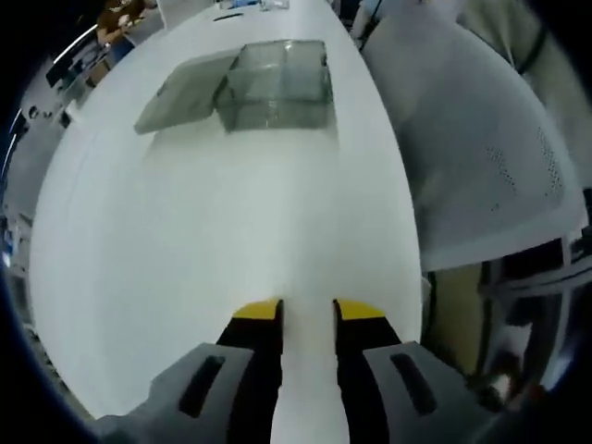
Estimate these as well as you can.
Question: Which one is farther, camera-wise: the spot at [232, 150] or the bare white bench at [185, 240]? Answer in a sentence.
Answer: The more distant is the spot at [232, 150].

Question: Depth to the spot at [420, 116], please. Answer in a sentence.
Answer: It's 8.0 inches away.

Question: Compute the depth of the spot at [462, 146] in camera coordinates. Tell me briefly.
Answer: Roughly 5.8 inches from the viewpoint.

Question: I'm trying to tell which is farther from the camera, the spot at [311, 345] or the spot at [432, 178]. Answer in a sentence.
Answer: The spot at [432, 178] is more distant.

Question: From this vantage point, how far off is the spot at [231, 182]? Tell me briefly.
Answer: Roughly 7.0 inches from the viewpoint.

Question: quick q: the spot at [178, 285] under 10 inches from the cam?
Answer: yes

Question: What's the spatial distance between the bare white bench at [185, 240] and the spot at [232, 150]? Tell me briefly.
Answer: About 4.1 inches, straight-line.

